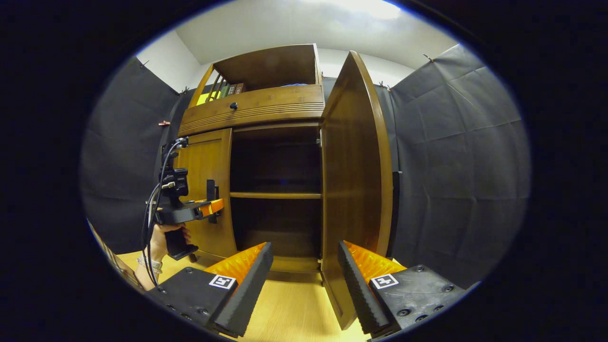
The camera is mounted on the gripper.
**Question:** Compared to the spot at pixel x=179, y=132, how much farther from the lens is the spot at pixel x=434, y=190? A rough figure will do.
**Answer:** 9 inches.

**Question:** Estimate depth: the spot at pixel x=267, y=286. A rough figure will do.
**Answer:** 16 inches.

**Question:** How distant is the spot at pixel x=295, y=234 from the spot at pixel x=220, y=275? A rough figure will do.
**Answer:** 29 inches.

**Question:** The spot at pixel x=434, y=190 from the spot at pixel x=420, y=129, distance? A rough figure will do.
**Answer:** 18 inches.

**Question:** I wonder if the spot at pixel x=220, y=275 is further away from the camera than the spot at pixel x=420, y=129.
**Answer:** No.

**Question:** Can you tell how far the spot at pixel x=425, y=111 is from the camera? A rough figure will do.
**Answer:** 26 inches.

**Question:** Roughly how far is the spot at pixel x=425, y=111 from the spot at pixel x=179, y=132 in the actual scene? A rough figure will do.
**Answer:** 52 inches.

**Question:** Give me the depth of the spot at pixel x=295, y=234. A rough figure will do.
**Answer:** 29 inches.

